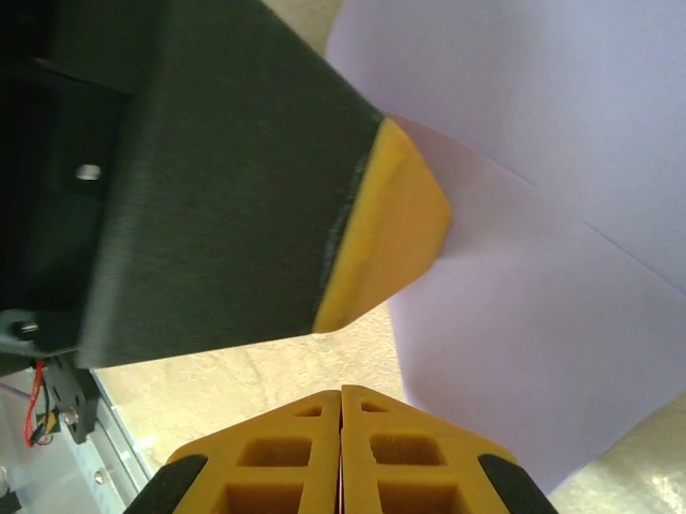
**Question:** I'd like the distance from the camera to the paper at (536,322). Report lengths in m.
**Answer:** About 0.088 m.

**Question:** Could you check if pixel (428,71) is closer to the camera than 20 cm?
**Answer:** Yes.

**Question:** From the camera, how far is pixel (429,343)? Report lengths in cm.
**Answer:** Roughly 10.6 cm from the viewpoint.

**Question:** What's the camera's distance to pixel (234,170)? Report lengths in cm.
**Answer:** Depth: 5.6 cm.

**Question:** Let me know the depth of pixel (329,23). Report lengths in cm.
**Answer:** Roughly 10.7 cm from the viewpoint.

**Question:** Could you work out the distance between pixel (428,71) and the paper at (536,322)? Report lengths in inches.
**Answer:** They're about 2.3 in apart.

